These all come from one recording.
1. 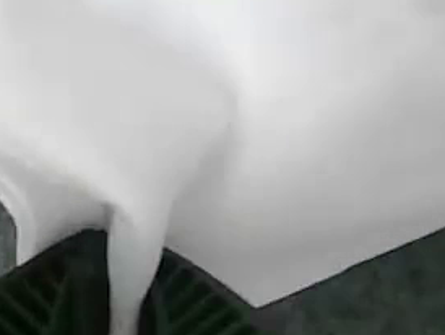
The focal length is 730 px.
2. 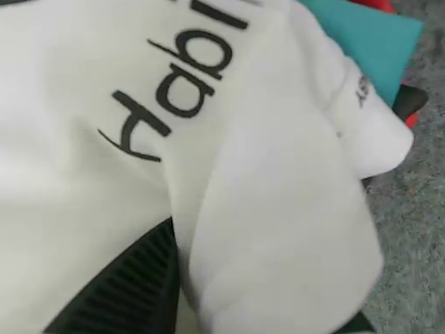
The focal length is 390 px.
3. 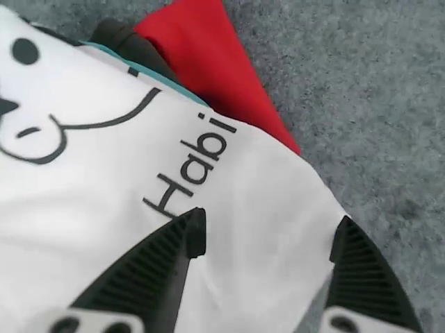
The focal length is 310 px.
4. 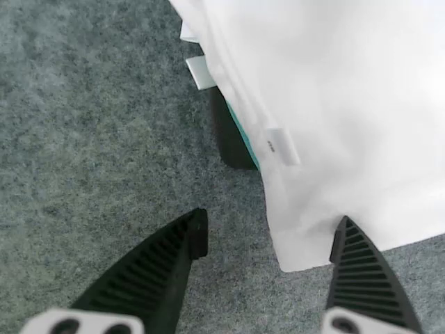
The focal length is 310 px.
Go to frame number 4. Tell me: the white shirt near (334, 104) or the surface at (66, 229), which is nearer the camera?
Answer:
the white shirt near (334, 104)
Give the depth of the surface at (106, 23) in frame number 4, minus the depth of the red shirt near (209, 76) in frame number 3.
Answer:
-1.9 inches
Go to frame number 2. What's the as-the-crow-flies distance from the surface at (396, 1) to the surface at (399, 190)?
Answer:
approximately 3.1 inches
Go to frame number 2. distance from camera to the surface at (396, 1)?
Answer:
approximately 6.1 inches
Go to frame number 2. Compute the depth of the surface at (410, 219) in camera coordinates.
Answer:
approximately 6.7 inches
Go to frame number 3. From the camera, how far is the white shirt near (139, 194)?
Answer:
approximately 5.7 inches
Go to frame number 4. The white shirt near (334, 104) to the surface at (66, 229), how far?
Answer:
approximately 5.9 inches
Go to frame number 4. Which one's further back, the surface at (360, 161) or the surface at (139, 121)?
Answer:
the surface at (139, 121)
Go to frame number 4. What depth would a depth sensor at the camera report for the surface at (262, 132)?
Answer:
approximately 5.0 inches
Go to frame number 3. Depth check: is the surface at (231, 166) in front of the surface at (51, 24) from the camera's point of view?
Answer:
yes
